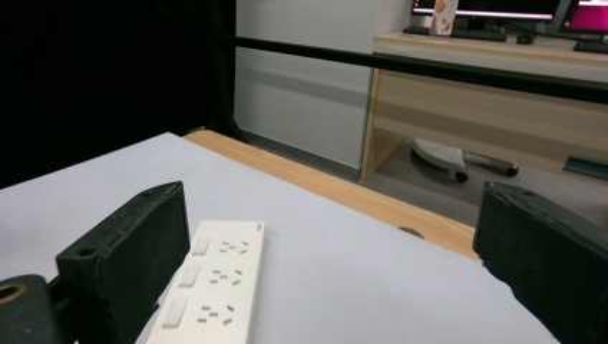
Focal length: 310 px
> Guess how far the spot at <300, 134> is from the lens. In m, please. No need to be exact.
1.8
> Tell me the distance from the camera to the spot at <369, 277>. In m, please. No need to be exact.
0.4
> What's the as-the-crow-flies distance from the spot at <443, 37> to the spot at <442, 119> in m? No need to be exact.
0.4
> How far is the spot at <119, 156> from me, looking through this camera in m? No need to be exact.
0.6
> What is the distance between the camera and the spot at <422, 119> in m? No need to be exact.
1.4
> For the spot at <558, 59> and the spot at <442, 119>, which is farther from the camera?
spot at <442, 119>
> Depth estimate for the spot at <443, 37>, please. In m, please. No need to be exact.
1.4
